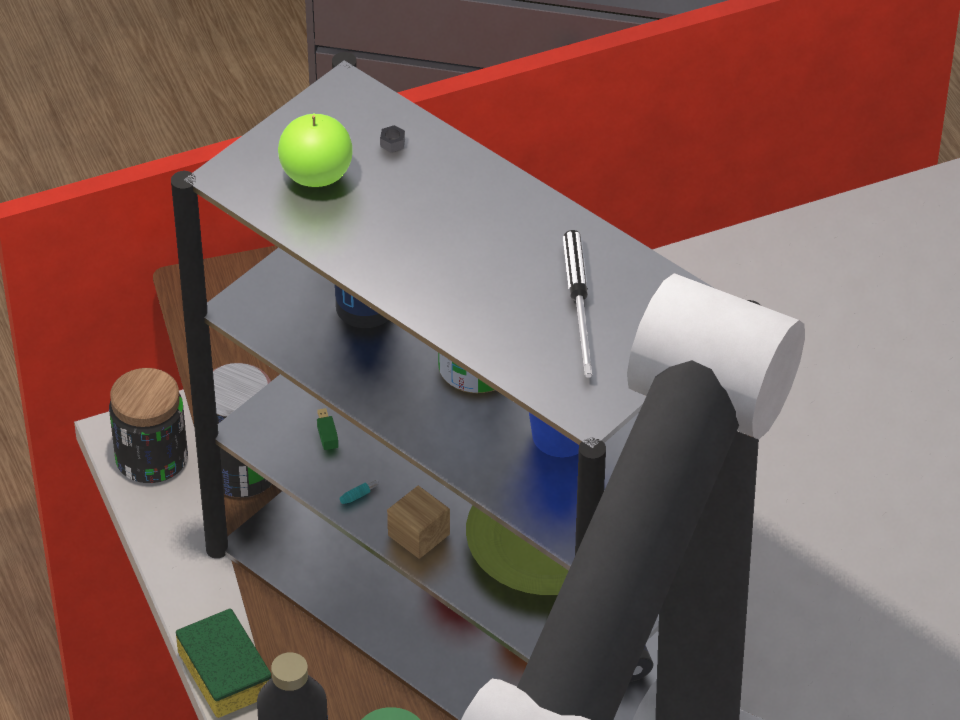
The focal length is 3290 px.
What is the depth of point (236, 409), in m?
2.922
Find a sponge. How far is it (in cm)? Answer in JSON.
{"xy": [223, 662], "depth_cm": 289.8}
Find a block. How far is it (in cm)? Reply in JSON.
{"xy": [418, 521], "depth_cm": 278.7}
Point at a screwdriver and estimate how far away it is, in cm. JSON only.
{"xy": [578, 288], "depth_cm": 257.1}
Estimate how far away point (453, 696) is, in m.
2.904
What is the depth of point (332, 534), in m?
3.028
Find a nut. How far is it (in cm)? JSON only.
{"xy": [392, 134], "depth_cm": 270.2}
